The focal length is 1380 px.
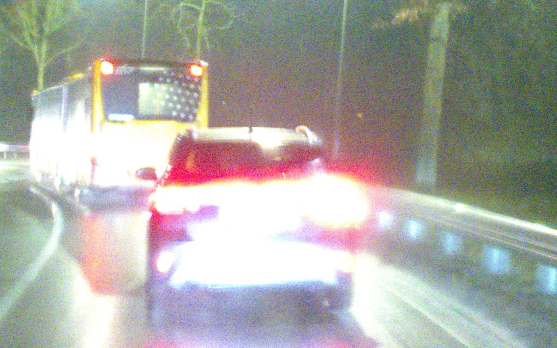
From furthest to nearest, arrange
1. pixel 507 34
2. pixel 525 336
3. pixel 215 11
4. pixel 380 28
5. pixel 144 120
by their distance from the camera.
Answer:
pixel 215 11
pixel 507 34
pixel 144 120
pixel 380 28
pixel 525 336

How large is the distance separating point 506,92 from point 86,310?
22.1 metres

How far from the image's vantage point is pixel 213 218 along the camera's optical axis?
1049 centimetres

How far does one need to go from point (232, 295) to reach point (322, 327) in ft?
2.60

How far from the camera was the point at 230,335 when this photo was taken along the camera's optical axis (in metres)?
10.3

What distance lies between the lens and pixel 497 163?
106ft

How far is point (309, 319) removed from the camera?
35.1 ft

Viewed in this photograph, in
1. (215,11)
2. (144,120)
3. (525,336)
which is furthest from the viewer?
(215,11)

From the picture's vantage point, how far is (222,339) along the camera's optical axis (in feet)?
33.5

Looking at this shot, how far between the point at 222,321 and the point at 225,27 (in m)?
33.9

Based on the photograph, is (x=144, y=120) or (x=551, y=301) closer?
(x=551, y=301)

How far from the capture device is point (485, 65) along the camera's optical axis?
107 feet

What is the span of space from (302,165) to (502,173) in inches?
887

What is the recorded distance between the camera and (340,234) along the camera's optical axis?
34.7 feet

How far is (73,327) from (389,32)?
453 inches

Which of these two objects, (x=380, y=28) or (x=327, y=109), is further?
(x=380, y=28)

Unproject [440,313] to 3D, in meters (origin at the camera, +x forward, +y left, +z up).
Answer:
(11.95, -1.40, -1.20)

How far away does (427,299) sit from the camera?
42.7ft

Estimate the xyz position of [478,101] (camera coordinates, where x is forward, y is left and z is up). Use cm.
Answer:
(3414, -497, 179)

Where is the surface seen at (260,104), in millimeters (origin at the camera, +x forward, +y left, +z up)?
(10491, 137, 524)

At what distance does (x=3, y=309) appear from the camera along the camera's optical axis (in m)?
11.6

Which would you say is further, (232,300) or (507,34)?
(507,34)

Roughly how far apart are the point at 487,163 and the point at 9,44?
4914 cm
